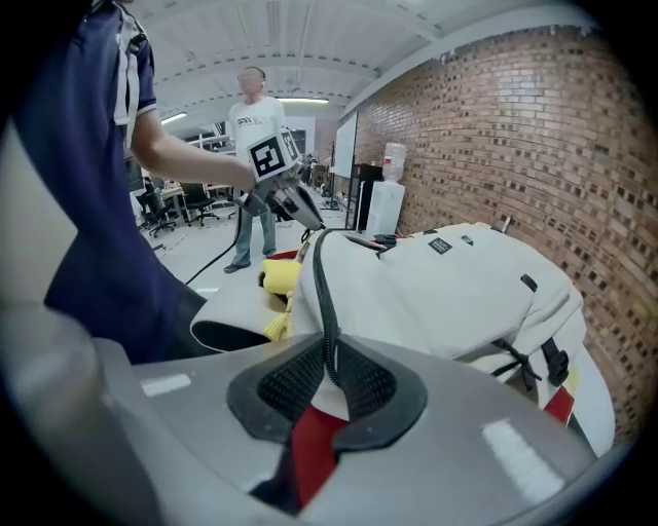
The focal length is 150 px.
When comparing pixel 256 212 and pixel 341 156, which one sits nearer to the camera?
pixel 256 212

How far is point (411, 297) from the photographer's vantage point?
187mm

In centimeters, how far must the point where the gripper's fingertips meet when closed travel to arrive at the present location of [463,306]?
16.4

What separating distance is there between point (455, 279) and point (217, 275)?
1.891 m

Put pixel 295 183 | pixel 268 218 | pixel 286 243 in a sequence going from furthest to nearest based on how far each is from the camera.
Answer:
pixel 286 243, pixel 268 218, pixel 295 183

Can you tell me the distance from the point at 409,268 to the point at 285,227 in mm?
2488

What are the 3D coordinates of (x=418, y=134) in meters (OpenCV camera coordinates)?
(0.965, -1.402, 1.326)

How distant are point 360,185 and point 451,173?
1117mm

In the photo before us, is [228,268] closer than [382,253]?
No

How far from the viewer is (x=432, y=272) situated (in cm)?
21.7

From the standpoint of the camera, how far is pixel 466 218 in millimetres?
1049

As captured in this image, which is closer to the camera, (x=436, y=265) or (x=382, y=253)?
(x=436, y=265)

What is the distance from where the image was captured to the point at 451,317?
140 mm

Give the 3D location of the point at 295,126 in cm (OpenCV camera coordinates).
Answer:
(-110.9, -390.9, 370.5)

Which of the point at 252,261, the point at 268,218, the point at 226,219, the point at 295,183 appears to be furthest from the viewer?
the point at 226,219

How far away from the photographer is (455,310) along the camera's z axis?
0.146 meters

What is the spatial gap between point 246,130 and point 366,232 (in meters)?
1.808

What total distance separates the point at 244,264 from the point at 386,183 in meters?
1.789

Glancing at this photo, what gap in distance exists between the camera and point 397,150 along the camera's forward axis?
4.663 feet

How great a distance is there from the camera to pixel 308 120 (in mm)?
3636

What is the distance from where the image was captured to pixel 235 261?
4.885 ft

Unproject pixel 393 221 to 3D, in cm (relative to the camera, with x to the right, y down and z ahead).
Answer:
(74.2, -45.9, 181.0)

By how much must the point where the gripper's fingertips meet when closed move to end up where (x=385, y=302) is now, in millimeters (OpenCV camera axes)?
(73, 3, 80)

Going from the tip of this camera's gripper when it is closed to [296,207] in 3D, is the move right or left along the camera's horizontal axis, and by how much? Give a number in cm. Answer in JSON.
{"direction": "left", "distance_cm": 6.1}

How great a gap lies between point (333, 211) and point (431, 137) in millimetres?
2349

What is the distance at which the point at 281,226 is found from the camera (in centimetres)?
252.3
